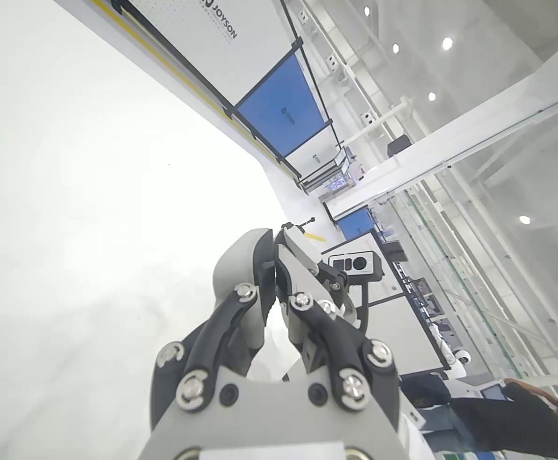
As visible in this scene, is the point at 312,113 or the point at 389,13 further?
the point at 389,13

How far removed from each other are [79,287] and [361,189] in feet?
11.68

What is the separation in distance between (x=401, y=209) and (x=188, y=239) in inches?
202.12

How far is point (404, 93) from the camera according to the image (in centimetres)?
391.7

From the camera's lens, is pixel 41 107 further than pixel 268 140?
No

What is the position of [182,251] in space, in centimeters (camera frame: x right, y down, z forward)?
(-12.9, 2.8, 28.4)

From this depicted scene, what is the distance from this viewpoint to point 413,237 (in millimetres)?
4583

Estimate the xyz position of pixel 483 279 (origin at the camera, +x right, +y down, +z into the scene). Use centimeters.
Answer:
(372.0, 88.7, 390.1)

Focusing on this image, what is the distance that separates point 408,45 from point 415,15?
1.365ft

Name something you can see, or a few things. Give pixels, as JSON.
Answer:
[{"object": "zip tie", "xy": [302, 224]}]

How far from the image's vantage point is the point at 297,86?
2.37 metres

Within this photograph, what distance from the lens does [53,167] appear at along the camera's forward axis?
0.621 ft

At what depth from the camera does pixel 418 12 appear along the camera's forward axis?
114.20 inches

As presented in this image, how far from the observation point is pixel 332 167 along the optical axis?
12.419 feet

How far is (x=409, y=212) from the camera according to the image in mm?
4605

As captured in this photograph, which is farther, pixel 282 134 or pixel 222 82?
pixel 282 134

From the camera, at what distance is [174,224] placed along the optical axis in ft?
0.96

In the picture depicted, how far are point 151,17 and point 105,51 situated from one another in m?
1.76
